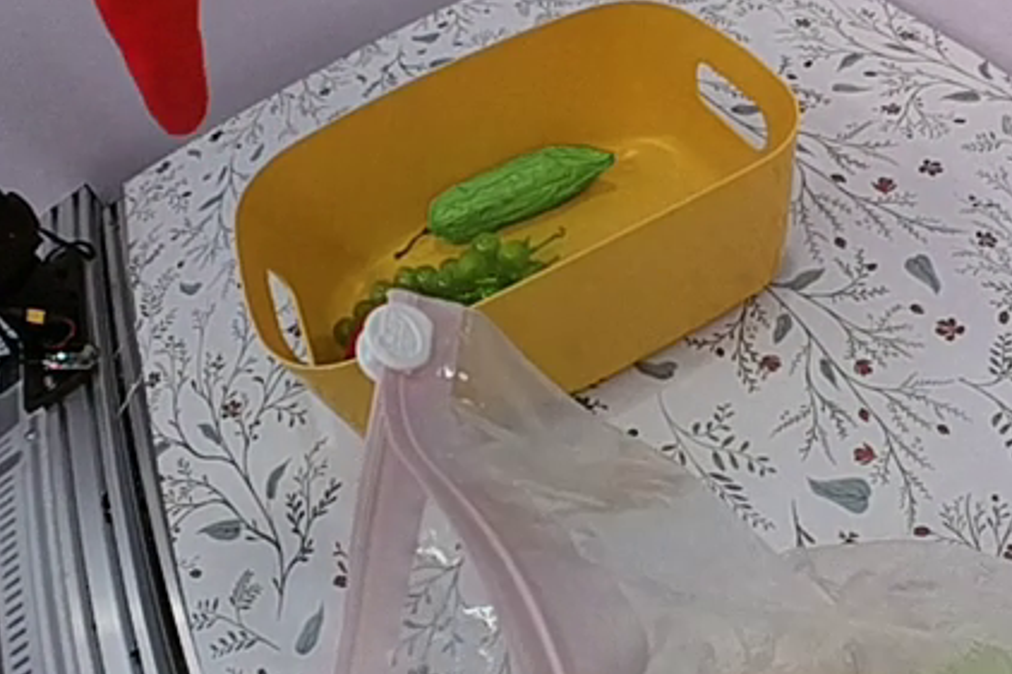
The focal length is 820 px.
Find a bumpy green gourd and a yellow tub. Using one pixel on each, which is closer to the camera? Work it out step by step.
Bumpy green gourd: at (538, 181), depth ≈ 53.5 cm
Yellow tub: at (677, 233), depth ≈ 38.5 cm
Compare the depths: 38.5 < 53.5
Closer to the camera: yellow tub
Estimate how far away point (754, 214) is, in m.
0.406
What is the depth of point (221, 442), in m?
0.515
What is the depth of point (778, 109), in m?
0.424
